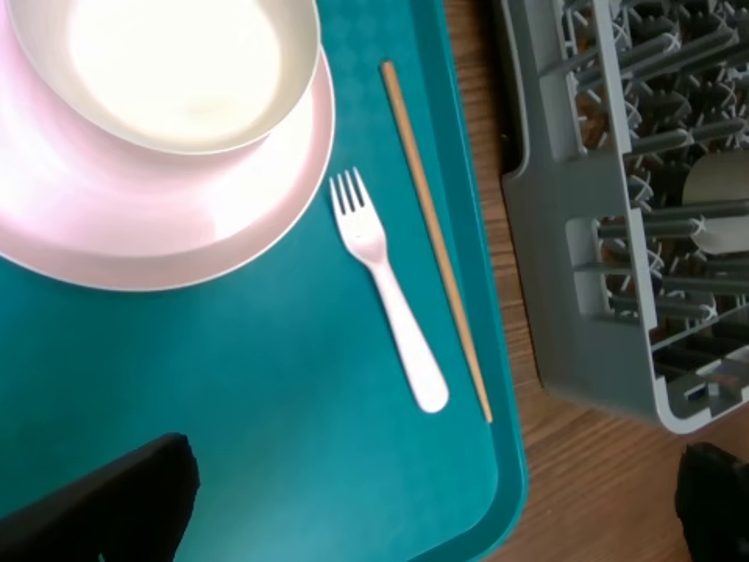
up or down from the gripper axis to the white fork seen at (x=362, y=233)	Down.
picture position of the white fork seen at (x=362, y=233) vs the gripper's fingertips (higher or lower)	Higher.
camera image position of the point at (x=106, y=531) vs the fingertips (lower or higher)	Lower.
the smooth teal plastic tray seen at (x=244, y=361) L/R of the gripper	Left.
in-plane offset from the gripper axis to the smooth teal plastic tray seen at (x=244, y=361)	4.2 in to the left, 3.6 in down.
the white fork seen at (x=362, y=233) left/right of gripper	Left.
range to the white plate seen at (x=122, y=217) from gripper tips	9.0 in.
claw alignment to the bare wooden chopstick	1.1 in to the left, 2.0 in up.
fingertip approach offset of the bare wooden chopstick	10.0 in.
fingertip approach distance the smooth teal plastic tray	6.4 in.
